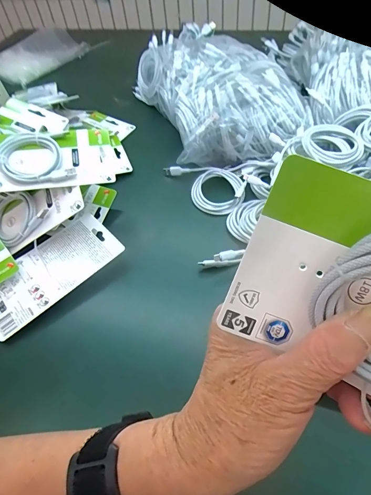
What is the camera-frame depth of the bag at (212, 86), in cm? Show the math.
Edges: (134, 94), (301, 94)
Actual size across the view ≈ 29.7 cm
Size in pixels = 301 - 134 = 167 px
Focal length ≈ 340 px
Depth = focal length × actual size / size in pixels = 340 × 29.7 / 167 = 60.5 cm
